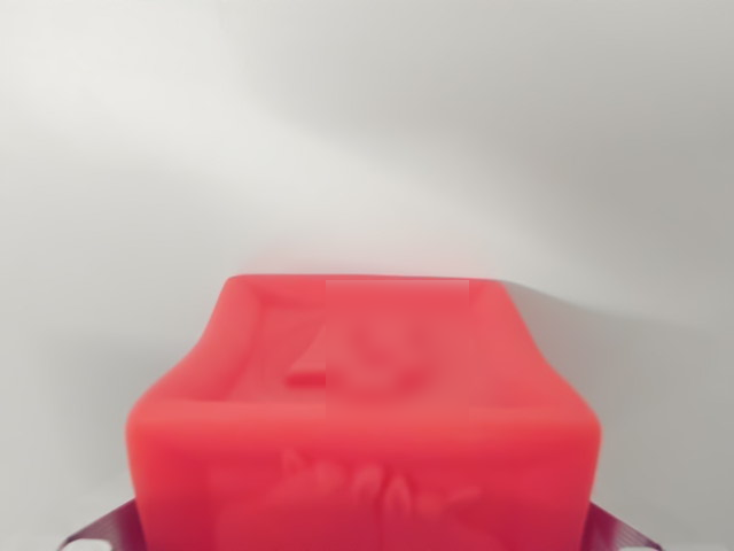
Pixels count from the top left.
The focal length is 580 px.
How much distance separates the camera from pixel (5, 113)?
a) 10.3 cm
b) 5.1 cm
a) 10.3 cm
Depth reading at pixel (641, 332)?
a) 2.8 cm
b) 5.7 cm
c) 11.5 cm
c) 11.5 cm
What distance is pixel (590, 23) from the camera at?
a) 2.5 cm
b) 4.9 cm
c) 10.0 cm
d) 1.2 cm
c) 10.0 cm
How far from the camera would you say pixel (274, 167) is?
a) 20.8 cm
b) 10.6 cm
b) 10.6 cm
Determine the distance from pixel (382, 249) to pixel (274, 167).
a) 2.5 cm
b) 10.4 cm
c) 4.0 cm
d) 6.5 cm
a) 2.5 cm
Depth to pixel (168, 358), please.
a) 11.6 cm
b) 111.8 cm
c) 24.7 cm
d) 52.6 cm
a) 11.6 cm
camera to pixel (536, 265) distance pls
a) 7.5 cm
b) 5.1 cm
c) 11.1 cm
c) 11.1 cm
